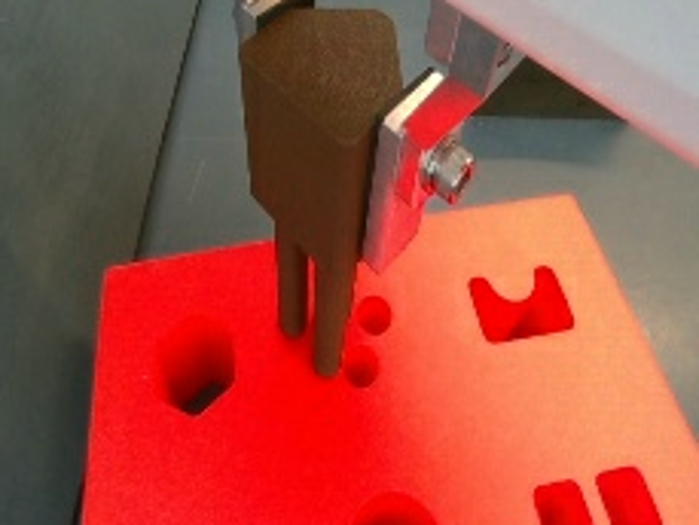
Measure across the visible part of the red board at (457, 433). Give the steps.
True span ≈ 23.0 cm
Edges: (93, 433), (688, 433)
Span in pixels = 688 − 93 = 595 px
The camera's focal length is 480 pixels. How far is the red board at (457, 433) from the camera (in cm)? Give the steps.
Distance from the camera = focal length × true span ÷ span in pixels = 480 × 23.0 ÷ 595 = 18.6 cm
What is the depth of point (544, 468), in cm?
17.7
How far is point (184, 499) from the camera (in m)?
0.173
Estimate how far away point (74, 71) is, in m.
0.277
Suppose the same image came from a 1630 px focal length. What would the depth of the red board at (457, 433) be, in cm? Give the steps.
Distance from the camera = focal length × true span ÷ span in pixels = 1630 × 23.0 ÷ 595 = 63.0 cm
